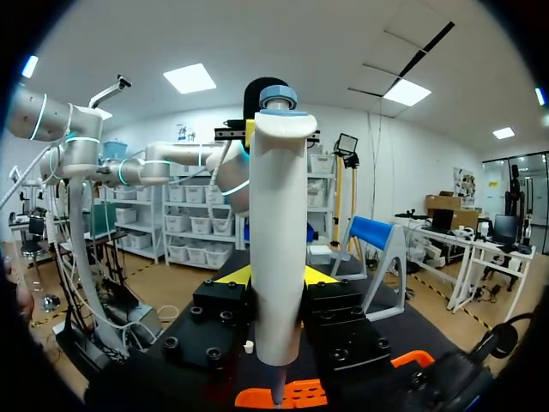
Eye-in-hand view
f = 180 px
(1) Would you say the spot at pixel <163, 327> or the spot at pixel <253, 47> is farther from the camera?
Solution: the spot at pixel <253, 47>
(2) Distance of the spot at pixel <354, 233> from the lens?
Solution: approx. 0.59 m
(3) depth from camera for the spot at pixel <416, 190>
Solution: approx. 2.64 m
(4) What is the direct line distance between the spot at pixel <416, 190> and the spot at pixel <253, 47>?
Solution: approx. 3.40 m
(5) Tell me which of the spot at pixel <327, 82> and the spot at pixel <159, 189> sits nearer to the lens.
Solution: the spot at pixel <327, 82>
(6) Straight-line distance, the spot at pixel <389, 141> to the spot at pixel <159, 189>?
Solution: approx. 3.93 m
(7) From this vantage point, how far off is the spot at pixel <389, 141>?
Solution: approx. 2.65 m
